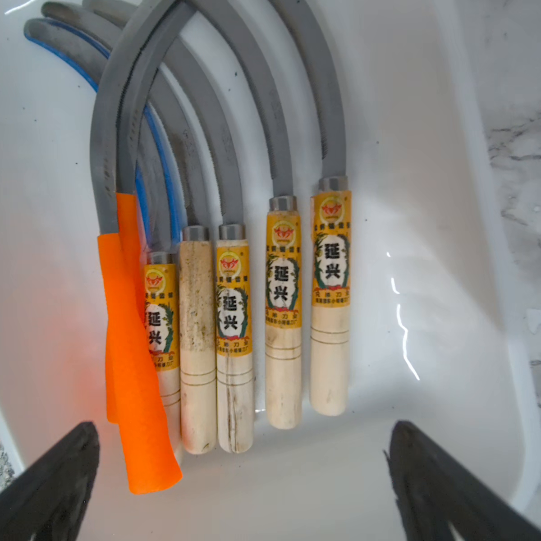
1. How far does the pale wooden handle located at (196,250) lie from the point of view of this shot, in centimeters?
18.5 centimeters
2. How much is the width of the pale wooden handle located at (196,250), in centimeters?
2.1 centimeters
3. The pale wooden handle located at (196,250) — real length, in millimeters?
127 millimeters
